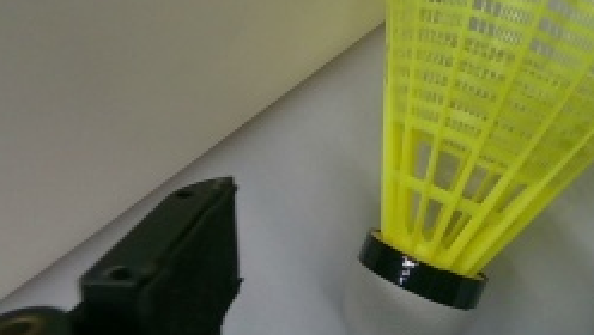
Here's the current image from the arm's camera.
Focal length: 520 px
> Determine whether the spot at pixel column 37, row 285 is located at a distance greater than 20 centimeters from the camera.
No
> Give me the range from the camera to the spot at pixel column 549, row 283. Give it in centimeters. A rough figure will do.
11
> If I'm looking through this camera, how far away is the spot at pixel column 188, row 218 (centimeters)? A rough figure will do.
8
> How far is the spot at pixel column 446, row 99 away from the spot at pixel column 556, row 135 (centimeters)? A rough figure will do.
2
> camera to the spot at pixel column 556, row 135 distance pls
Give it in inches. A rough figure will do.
4
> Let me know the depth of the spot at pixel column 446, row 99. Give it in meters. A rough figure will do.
0.10
